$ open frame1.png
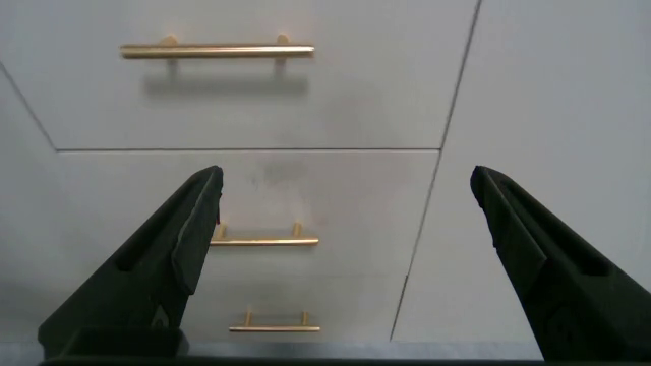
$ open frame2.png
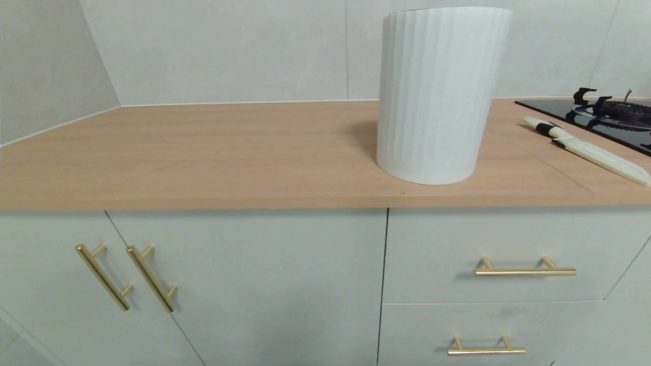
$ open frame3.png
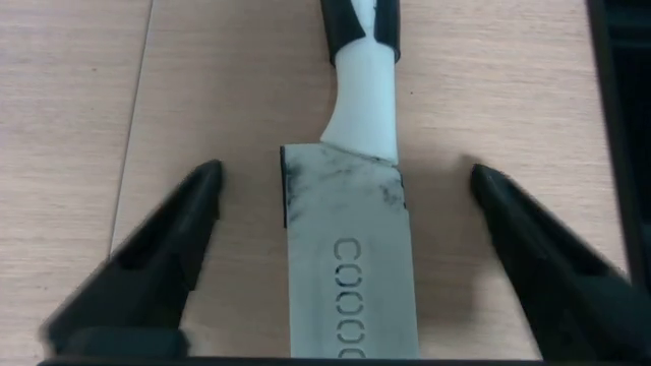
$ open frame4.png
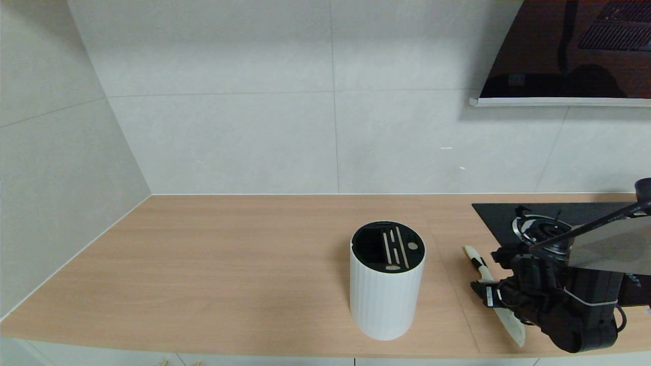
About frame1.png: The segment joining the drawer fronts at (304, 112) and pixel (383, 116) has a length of 2.9 inches.
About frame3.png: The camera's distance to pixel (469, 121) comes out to 5.7 inches.
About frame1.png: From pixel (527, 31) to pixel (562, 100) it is 3.3 inches.
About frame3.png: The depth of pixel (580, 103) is 5.6 inches.
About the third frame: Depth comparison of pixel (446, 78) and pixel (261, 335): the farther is pixel (446, 78).
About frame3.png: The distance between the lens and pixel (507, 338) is 5.1 inches.
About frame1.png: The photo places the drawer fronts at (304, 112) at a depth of 11.9 inches.
